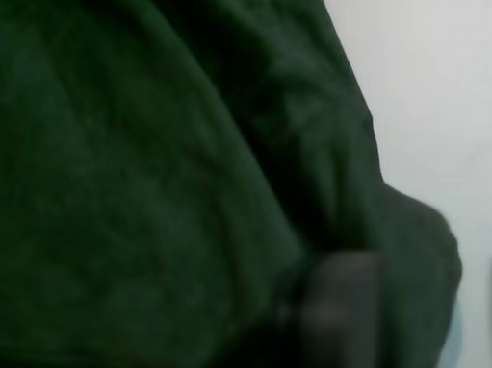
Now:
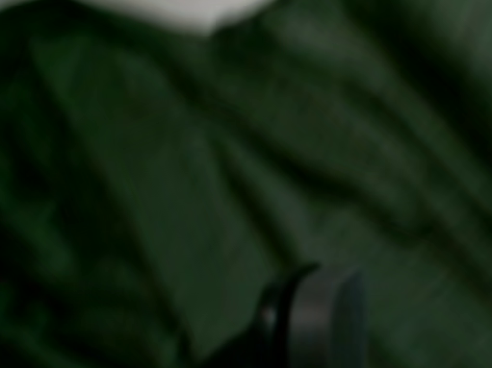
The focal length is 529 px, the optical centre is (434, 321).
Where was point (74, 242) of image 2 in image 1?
out of view
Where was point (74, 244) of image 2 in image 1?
out of view
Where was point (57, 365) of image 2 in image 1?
out of view
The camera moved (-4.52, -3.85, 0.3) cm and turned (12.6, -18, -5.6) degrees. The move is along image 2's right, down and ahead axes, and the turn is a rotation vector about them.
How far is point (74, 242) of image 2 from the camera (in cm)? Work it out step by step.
In image 1: out of view, so can't triangulate
Estimated depth ≈ 30.4 cm
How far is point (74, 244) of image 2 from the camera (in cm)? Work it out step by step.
In image 1: out of view, so can't triangulate
Estimated depth ≈ 30.4 cm
